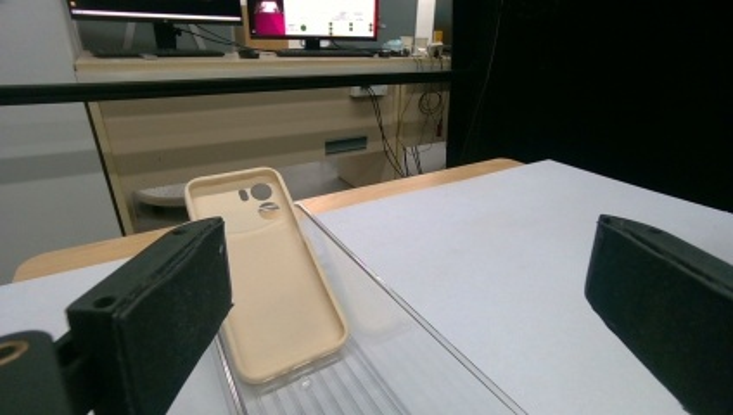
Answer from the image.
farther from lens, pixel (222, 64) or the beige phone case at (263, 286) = pixel (222, 64)
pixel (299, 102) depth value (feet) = 5.0
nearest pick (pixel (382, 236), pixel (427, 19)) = pixel (382, 236)
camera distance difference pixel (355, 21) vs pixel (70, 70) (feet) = 2.4
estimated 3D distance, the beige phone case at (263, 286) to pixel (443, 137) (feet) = 6.1
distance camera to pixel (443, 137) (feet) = 6.6
